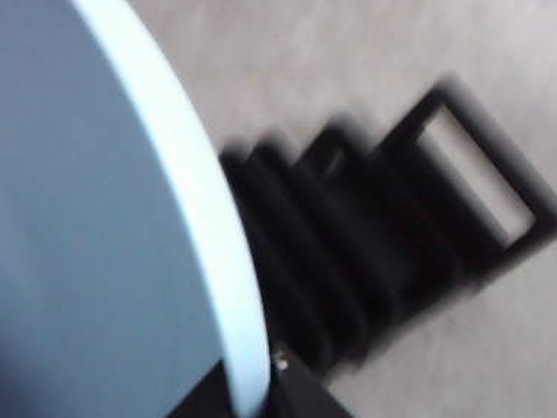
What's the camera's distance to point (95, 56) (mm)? About 127 millimetres from the camera.
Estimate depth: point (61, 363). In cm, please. Close to 16.4 centimetres.
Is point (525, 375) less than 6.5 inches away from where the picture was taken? No
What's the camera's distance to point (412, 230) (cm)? Maybe 33.8 centimetres.
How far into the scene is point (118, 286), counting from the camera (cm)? I'd estimate 14.5 centimetres.
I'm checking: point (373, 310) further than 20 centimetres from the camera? Yes
